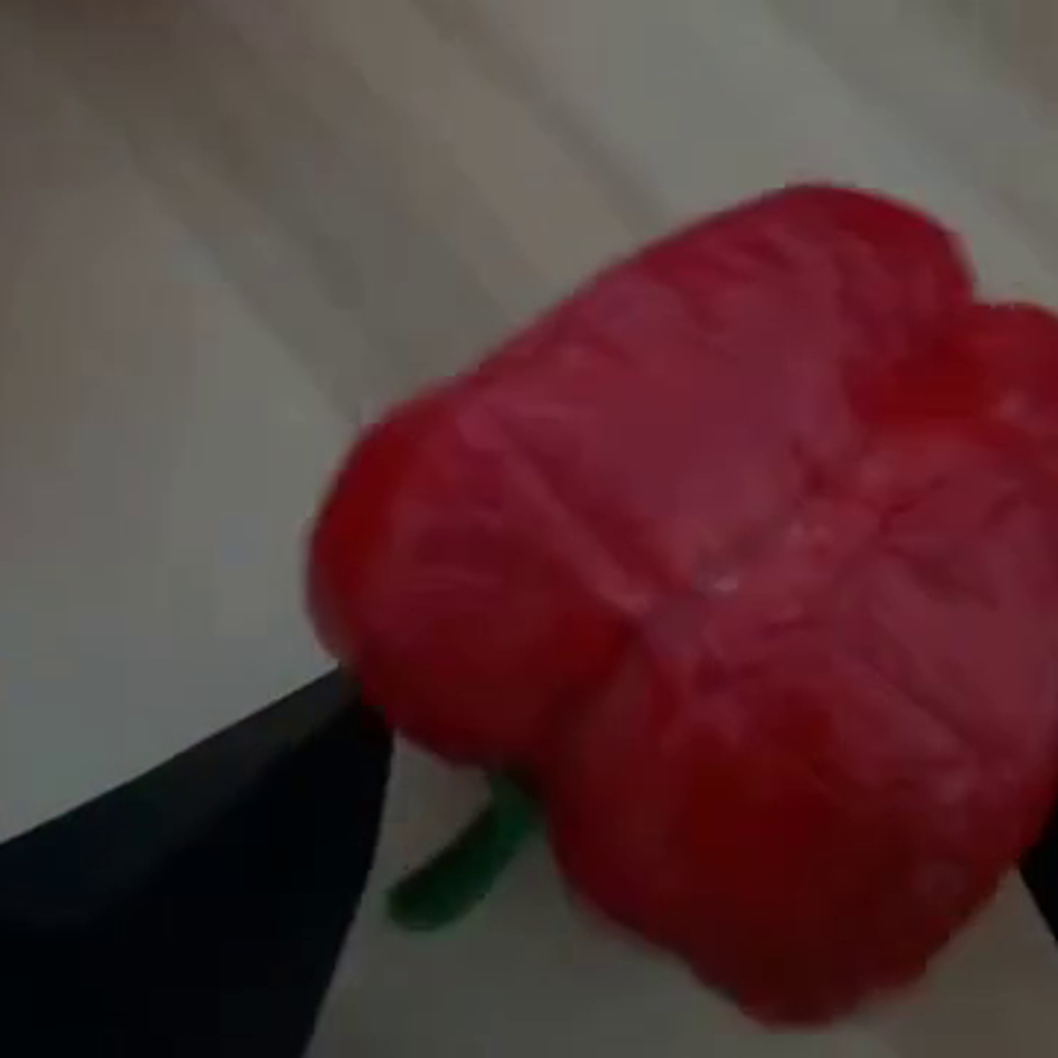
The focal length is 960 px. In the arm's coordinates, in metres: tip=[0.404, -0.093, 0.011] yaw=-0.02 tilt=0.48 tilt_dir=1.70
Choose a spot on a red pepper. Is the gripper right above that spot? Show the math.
Red pepper: pixel (730, 589)
Going straight down, the gripper lands at: (695, 700)
Error right in the picture ≈ 0.002 m
Error up in the picture ≈ 0.010 m
Picture right, in the arm's axes = (cos(yaw), sin(yaw)) = (cos(-0.02), sin(-0.02)) = (1.000, -0.020)
Picture up, in the arm's axes = (-sin(yaw), cos(yaw)) = (0.020, 1.000)
Move = error right × picture right + error up × picture up = 0.002 × (1.000, -0.020) + 0.010 × (0.020, 1.000) = (0.002, 0.010) m
Goal = tip + move = (0.404, -0.093) + (0.002, 0.010) = (0.406, -0.083) m
Length of the move = √(0.002² + 0.010²) = 0.010 m
Lined up (within 0.02 m)? 0.010 < 0.02, so yes
